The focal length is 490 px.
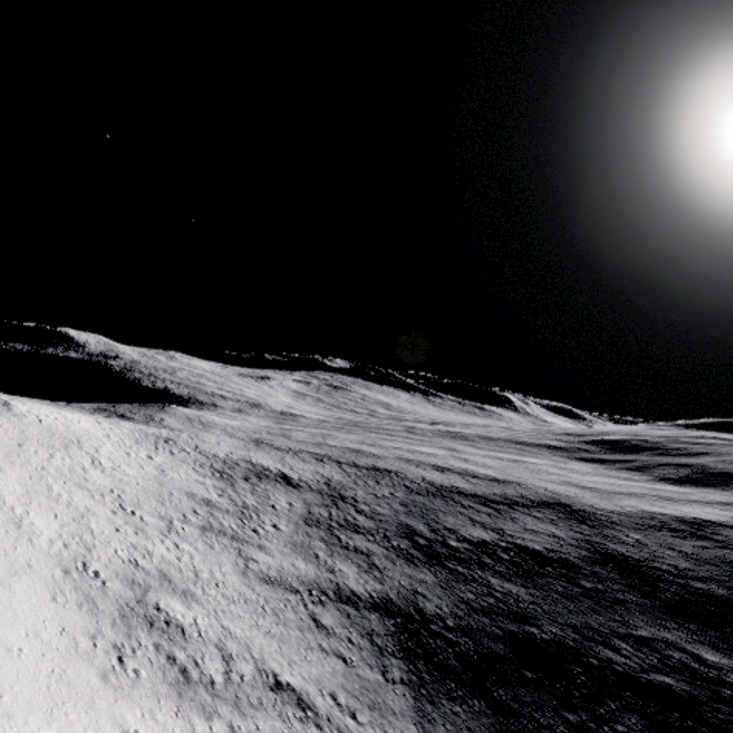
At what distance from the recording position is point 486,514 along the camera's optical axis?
226 feet

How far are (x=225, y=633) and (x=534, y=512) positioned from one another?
175 ft

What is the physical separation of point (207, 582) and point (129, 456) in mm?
25911

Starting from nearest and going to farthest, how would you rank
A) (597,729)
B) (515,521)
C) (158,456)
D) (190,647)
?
(190,647)
(597,729)
(158,456)
(515,521)

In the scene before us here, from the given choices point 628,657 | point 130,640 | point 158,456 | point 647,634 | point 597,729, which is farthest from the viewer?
point 158,456

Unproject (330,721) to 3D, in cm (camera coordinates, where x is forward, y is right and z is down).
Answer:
(2723, -216, 2102)

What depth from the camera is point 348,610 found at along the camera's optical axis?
1548 inches

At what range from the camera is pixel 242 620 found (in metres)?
33.0

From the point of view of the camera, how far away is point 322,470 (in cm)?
7669

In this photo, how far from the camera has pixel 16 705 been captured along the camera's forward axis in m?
18.4

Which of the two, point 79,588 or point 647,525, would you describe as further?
point 647,525

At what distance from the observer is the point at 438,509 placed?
68023mm

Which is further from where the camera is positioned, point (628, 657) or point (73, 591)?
point (628, 657)

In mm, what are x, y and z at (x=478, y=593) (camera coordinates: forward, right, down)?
(46457, 10467, 21868)

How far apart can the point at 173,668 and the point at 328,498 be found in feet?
127

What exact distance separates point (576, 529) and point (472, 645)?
33.9 m

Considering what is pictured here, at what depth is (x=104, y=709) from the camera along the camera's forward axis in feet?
68.4

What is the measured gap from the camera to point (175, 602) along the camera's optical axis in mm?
31792

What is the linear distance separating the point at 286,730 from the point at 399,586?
69.5 feet

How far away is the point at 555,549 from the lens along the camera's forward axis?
193 ft

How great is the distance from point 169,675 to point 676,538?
212ft

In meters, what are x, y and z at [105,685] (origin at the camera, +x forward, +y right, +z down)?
(22.52, -13.19, 16.29)

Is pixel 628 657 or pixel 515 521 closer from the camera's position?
pixel 628 657
